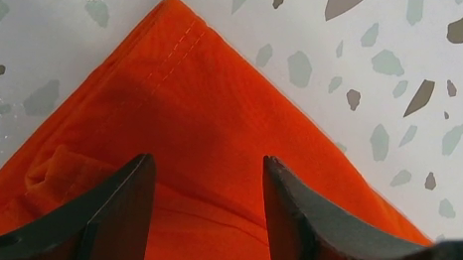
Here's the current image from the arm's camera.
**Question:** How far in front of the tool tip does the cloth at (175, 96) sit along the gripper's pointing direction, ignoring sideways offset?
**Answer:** Approximately 28 mm

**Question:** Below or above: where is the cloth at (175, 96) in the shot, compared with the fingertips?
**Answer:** Above

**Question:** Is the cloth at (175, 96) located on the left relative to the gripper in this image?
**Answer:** Yes

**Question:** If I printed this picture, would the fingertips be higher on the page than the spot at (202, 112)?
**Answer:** No

